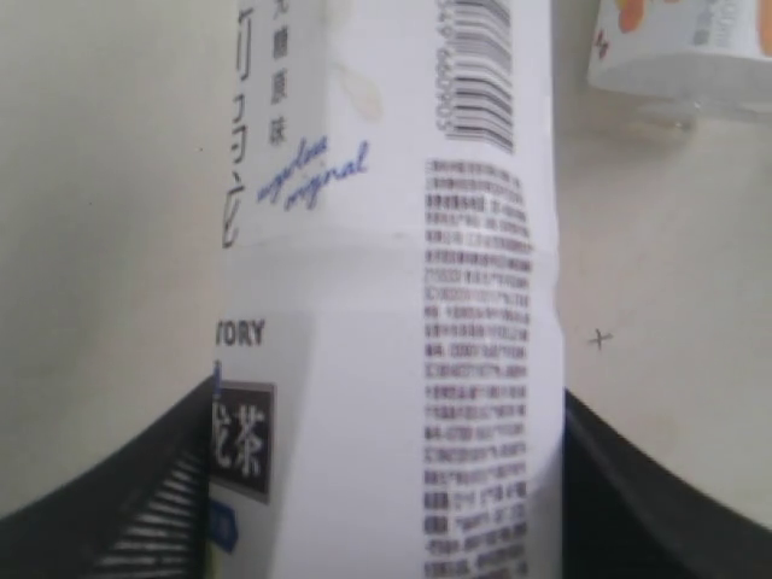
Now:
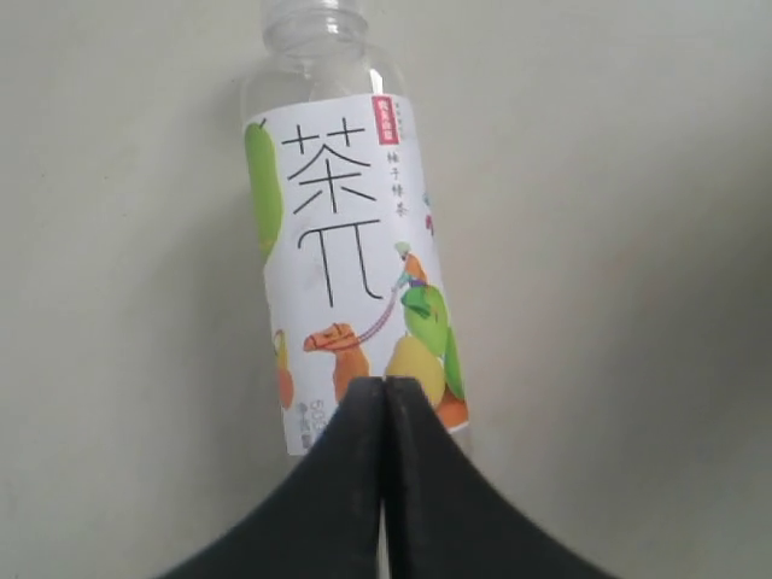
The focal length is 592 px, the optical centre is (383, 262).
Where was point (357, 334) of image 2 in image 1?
out of view
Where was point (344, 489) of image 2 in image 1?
on the gripper
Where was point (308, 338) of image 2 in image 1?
out of view
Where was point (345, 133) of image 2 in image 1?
out of view
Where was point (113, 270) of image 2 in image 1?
out of view
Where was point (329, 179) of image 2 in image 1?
out of view
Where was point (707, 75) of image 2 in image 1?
out of view
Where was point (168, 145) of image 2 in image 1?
out of view
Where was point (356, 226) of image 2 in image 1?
out of view
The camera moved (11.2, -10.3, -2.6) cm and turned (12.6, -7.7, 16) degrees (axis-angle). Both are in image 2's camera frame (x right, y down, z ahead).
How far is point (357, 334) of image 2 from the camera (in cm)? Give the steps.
In image 1: out of view, so can't triangulate
Depth by eye ≈ 18.5 cm
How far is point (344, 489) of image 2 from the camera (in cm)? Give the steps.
In image 1: it moves with the camera, so can't triangulate
Depth by eye ≈ 7.7 cm
